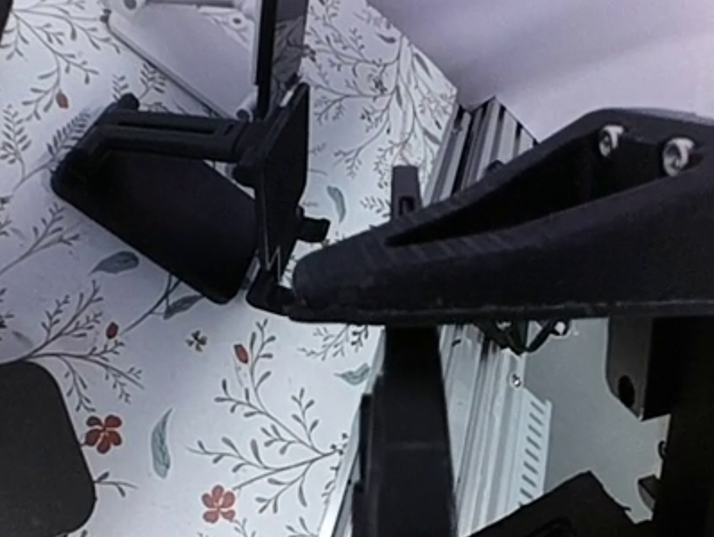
> checking depth order, the spot at 508,121 or the black phone stand located at 180,191 nearer the camera?
The black phone stand located at 180,191
> What's the distance from my viewpoint to the spot at 18,320?
24.0 cm
> Which object lies further away from the lens, the spot at 356,313 or the spot at 347,440?
The spot at 347,440
